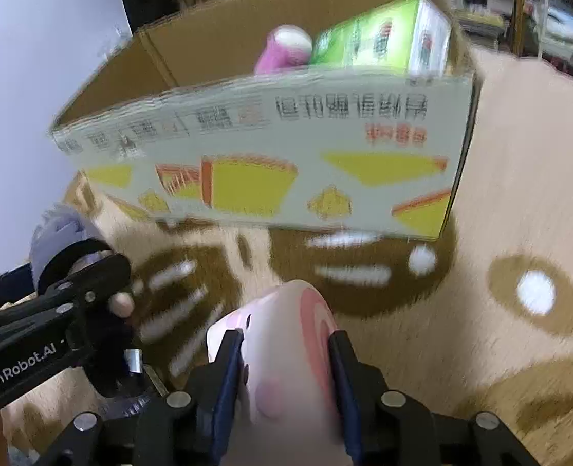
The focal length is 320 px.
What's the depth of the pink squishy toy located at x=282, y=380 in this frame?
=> 0.087 m
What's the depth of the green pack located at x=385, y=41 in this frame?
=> 0.107 m
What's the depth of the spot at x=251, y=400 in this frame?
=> 0.084 m
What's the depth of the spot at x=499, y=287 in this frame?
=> 0.150 m
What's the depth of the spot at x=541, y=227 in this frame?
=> 0.158 m
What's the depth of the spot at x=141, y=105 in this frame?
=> 0.127 m
